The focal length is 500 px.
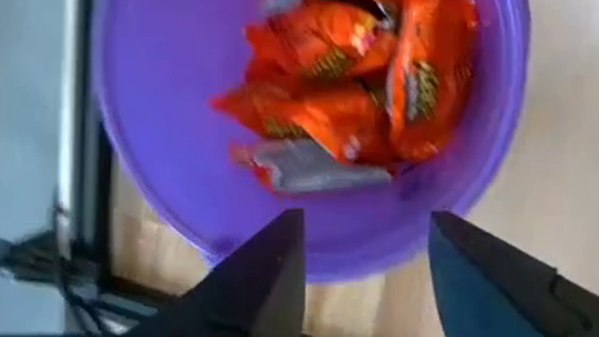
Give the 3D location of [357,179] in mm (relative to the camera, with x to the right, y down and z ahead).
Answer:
(26, 4, 219)

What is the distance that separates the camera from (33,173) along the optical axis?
59.83 inches

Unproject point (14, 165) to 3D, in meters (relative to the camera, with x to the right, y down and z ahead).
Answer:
(-0.855, -0.011, 1.534)

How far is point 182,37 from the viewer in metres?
0.21

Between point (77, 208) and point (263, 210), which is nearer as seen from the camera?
point (263, 210)

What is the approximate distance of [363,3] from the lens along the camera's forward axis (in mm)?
191

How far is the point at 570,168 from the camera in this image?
0.801 feet

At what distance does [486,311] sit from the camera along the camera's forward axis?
7.7 centimetres

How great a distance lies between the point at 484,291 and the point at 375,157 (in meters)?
0.14

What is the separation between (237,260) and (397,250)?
95mm

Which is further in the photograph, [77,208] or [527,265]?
[77,208]

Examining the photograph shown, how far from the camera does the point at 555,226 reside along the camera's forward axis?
0.830ft

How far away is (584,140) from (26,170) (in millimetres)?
1601

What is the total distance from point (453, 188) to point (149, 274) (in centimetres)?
24.1

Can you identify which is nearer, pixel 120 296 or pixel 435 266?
pixel 435 266

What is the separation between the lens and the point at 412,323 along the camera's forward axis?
291mm

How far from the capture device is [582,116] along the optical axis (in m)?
0.24
